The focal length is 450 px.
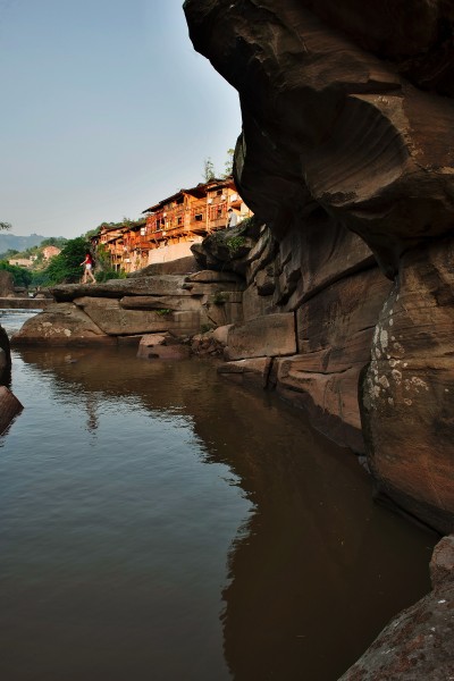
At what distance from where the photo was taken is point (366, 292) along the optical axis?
6.52 m

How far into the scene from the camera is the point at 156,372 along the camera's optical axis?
44.5 feet

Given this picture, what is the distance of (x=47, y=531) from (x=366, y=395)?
3.24 metres

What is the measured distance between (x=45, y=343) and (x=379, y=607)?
61.4 feet

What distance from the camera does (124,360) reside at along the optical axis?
52.7 feet

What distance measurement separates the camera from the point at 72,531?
13.3 ft

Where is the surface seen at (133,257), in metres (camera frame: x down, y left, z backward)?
(-11.02, 12.37, -59.62)

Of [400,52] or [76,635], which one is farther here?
[400,52]

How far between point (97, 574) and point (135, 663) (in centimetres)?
96

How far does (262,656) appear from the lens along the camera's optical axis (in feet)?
8.60

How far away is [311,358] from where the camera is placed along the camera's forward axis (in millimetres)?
8359

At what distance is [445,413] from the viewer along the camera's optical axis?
3652 millimetres

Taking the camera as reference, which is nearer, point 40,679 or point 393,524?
point 40,679

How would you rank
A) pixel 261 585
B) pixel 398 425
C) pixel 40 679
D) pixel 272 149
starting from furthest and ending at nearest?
pixel 272 149
pixel 398 425
pixel 261 585
pixel 40 679

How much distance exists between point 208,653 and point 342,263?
228 inches

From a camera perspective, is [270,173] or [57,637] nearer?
[57,637]

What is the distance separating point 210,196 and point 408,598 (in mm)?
43287

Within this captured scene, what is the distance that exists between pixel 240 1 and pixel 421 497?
4.69 meters

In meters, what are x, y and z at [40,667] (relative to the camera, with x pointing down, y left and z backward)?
(1.82, 1.04, -2.51)

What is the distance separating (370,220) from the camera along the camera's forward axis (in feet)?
13.8

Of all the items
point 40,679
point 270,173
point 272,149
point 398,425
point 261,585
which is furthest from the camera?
point 270,173

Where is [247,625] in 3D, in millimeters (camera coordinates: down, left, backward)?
(1817, -134, -2873)

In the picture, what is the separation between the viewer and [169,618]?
2932 millimetres
